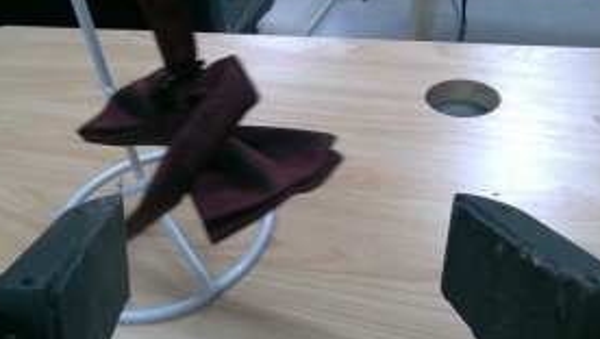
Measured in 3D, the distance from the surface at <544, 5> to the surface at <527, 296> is 2.046 meters.
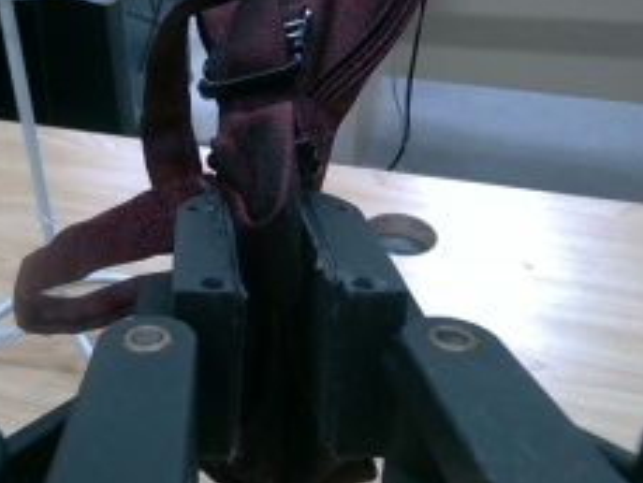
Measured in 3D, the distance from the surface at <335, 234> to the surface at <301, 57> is 0.036 meters.
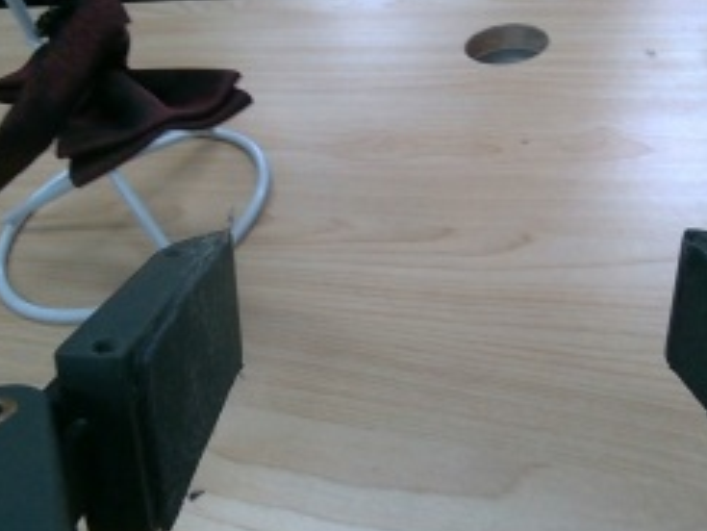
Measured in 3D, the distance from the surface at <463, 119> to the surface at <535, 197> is 0.071 meters.
